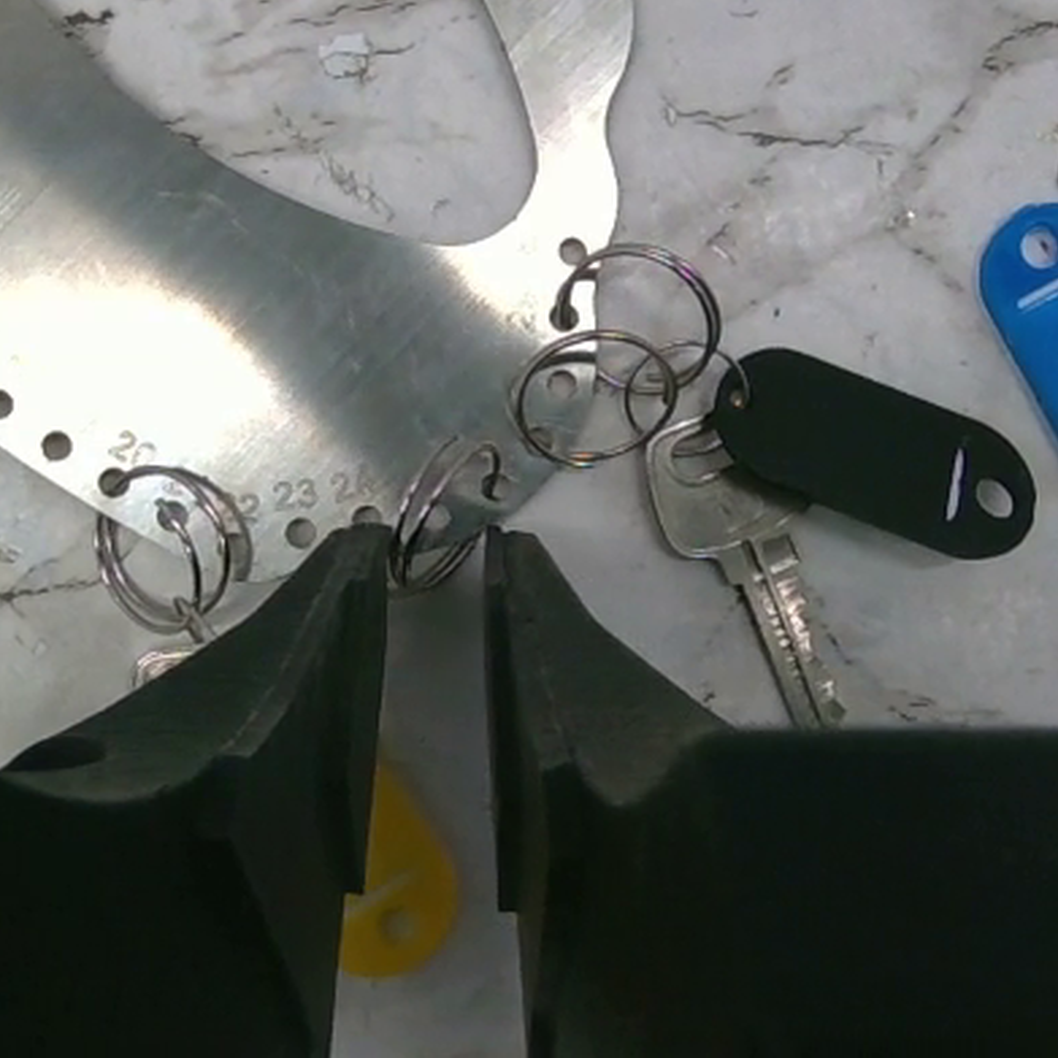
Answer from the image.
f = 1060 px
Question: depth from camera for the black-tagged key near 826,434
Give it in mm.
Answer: 154 mm.

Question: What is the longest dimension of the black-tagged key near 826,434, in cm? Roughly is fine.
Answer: Around 5 cm long.

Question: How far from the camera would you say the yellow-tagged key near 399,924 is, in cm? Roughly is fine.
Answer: 15 cm from the camera.

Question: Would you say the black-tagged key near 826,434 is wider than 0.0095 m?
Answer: yes

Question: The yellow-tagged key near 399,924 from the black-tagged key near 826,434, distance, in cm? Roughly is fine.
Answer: Roughly 9 cm.

